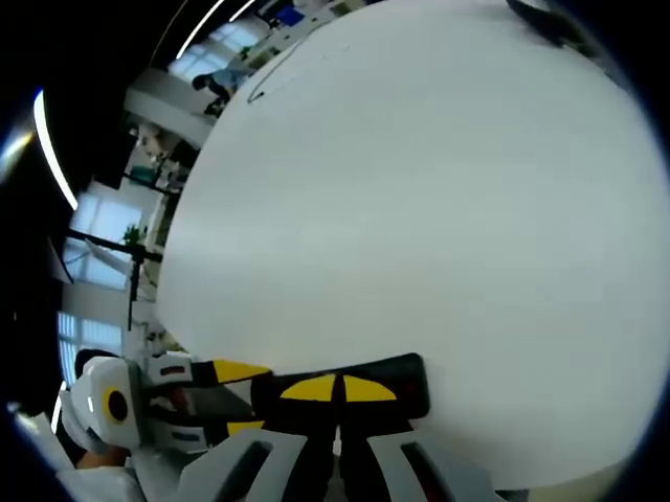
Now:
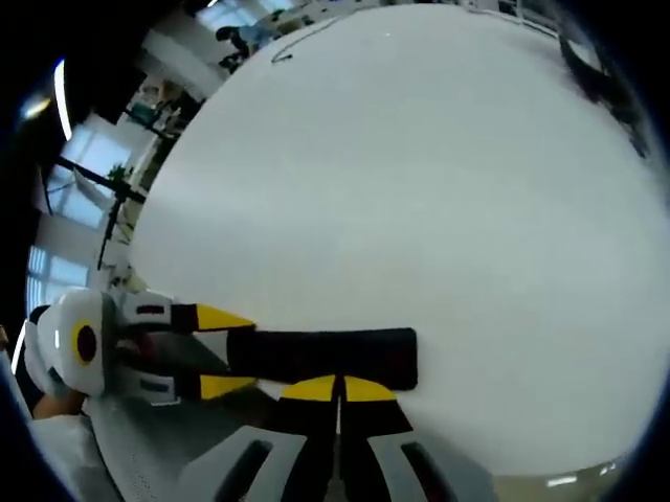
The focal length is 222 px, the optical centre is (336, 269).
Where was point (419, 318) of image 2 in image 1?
[421, 339]
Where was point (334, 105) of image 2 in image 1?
[310, 134]
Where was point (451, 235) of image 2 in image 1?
[442, 245]
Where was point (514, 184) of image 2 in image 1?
[501, 169]
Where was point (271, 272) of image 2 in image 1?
[280, 313]
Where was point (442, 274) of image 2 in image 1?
[438, 289]
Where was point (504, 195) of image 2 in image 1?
[491, 184]
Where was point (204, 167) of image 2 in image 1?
[209, 218]
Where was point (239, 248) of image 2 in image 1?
[249, 294]
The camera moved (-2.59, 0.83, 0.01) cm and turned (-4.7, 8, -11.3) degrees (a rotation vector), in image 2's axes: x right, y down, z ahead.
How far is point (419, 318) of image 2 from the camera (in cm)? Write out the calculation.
Same point in image 1: (421, 339)
Lens distortion: too large to triangulate
Depth by eye: about 12.7 cm
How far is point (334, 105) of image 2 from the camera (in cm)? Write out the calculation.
Same point in image 1: (310, 134)
Lens distortion: too large to triangulate
Depth by eye: about 21.3 cm
